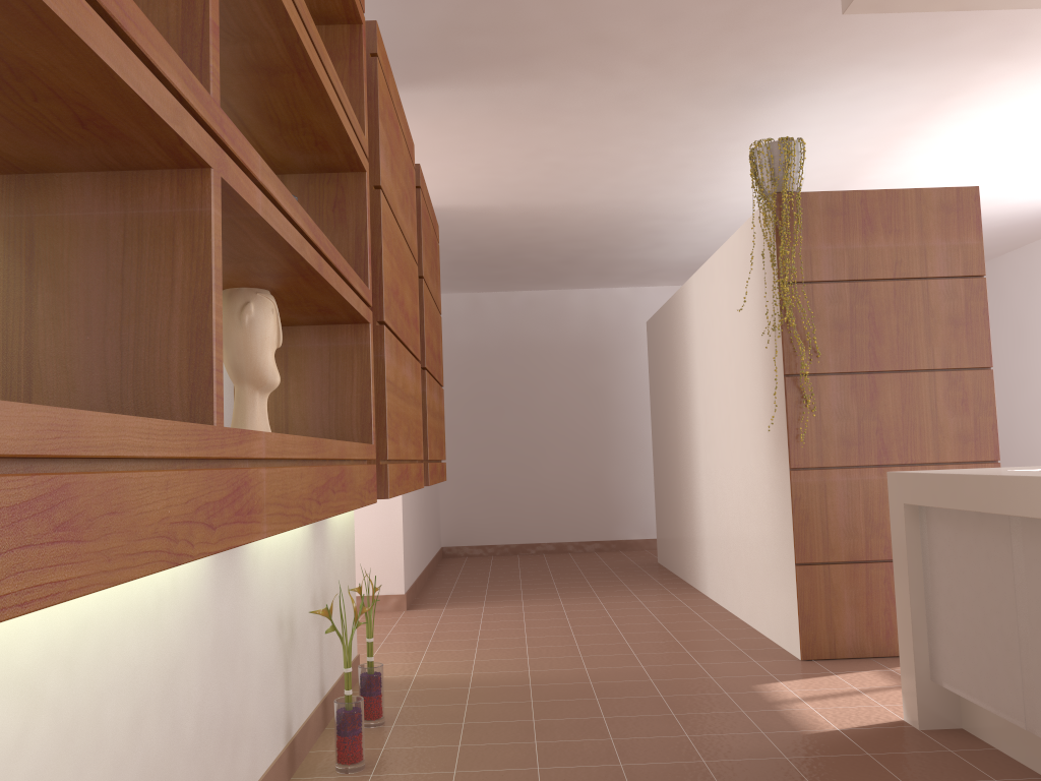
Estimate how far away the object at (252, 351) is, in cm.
156.6
